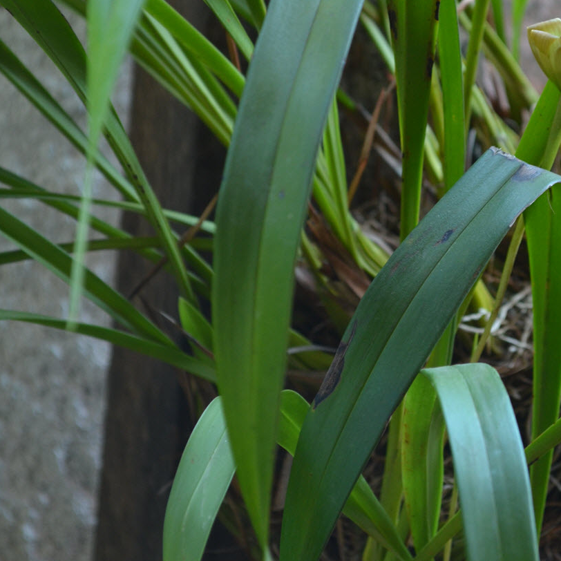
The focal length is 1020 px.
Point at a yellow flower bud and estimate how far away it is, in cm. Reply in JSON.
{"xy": [555, 45], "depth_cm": 46.4}
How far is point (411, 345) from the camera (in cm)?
40.1
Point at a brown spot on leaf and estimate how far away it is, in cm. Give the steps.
Pixel: (334, 369)
Opposite edges: (316, 408), (357, 320)
Span in the image = sqrt((357 - 316)^2 + (408 - 320)^2) = 97 px
Physical span ≈ 4.1 cm
Depth = focal length * physical span / span in the image = 1020 * 4.1 / 97 = 43.1 cm
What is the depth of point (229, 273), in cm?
33.6
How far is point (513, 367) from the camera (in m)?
0.663
